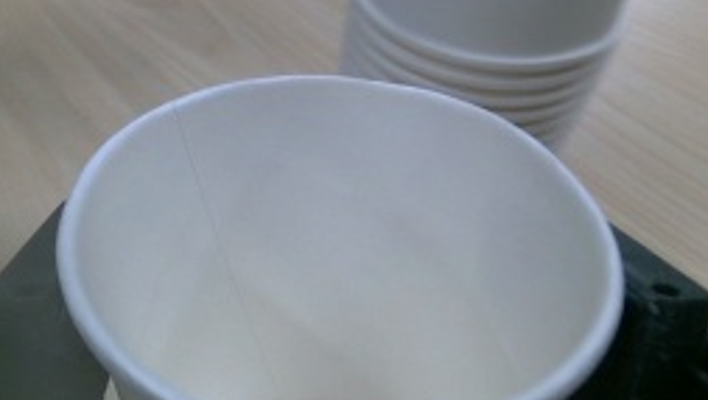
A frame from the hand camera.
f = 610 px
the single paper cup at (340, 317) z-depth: 10.9cm
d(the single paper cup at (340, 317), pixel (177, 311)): 2.9cm
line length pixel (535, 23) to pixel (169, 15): 23.6cm
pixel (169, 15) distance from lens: 32.2cm
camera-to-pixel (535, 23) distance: 14.5cm
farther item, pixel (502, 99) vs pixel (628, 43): pixel (628, 43)
